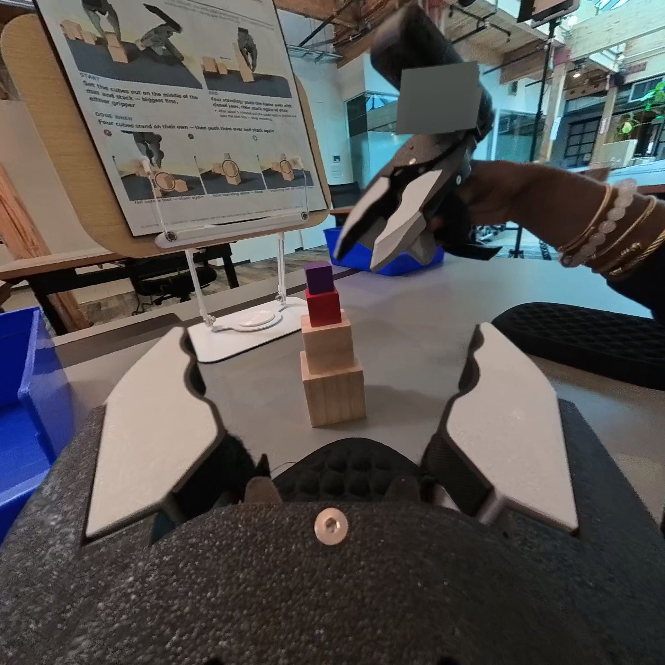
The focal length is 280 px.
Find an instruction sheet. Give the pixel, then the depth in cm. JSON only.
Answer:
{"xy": [187, 108], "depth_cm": 34.5}

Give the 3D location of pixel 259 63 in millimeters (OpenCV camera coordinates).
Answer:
(-103, -378, 392)

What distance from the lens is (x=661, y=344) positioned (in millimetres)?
263

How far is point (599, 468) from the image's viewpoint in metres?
0.062

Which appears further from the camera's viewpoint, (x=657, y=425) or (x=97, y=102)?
(x=97, y=102)

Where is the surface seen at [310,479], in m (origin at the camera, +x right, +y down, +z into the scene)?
(-0.014, 0.095, 0.179)

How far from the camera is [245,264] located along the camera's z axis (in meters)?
4.862

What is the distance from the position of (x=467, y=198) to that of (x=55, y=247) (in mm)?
5144

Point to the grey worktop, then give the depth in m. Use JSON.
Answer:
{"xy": [450, 324], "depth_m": 0.399}

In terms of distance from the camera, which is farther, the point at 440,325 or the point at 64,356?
the point at 64,356

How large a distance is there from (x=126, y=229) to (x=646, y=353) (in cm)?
53.9

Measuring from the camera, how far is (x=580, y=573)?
0.154 feet

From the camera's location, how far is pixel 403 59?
19.9cm

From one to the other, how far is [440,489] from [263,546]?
15.0 centimetres

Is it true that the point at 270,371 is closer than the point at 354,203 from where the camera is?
Yes

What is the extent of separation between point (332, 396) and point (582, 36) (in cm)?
802.0

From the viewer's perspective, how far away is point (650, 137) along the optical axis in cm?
473.9

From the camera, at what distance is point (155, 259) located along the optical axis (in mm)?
1780

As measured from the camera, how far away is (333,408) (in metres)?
0.240
